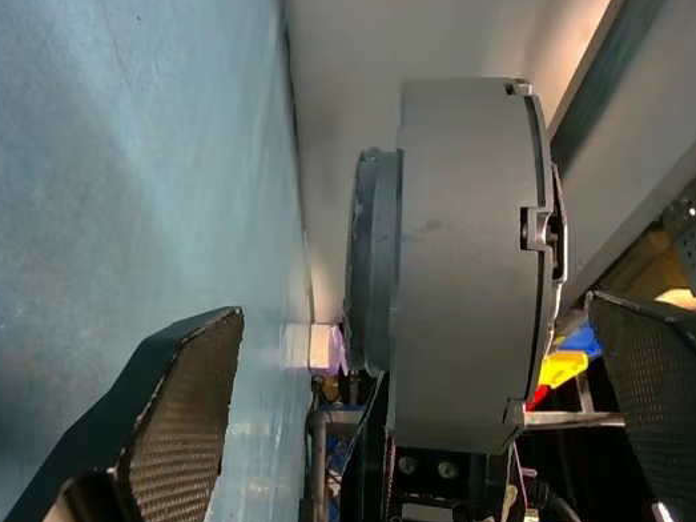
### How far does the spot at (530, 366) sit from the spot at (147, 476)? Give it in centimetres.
I'd say 6.4 centimetres.

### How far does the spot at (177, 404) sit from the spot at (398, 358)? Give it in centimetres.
I'd say 3.9 centimetres.

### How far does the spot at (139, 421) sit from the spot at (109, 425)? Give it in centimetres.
I'd say 0.4 centimetres.

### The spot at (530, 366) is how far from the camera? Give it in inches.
Around 3.7 inches.

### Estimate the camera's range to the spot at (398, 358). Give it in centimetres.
I'd say 9.5 centimetres.

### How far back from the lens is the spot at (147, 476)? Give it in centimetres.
Its depth is about 6.7 centimetres.

